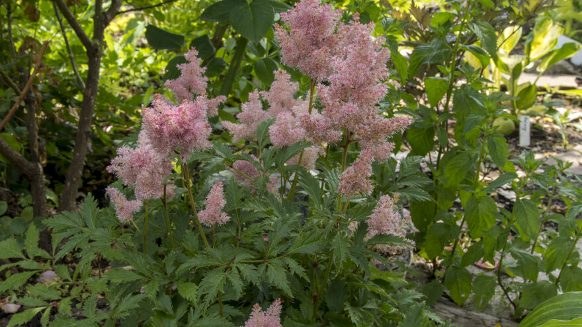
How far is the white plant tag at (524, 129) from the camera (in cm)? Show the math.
Edge pixels: (524, 115), (524, 147)
True span ~ 23.1 cm
Span in pixels = 147 - 115 = 32 px
Focal length ~ 530 px
Distance = focal length * true span / span in pixels = 530 * 23.1 / 32 = 382.6 cm
